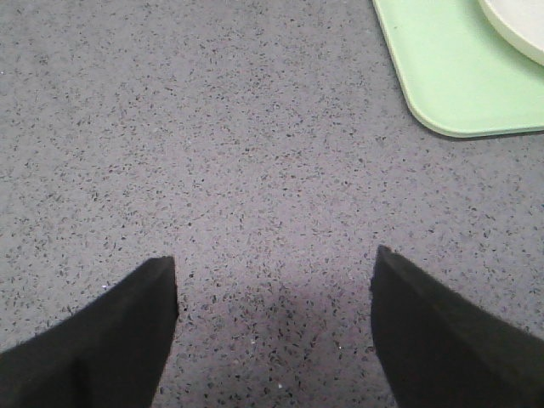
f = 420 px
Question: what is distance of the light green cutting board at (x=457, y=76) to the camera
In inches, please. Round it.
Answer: 13 in

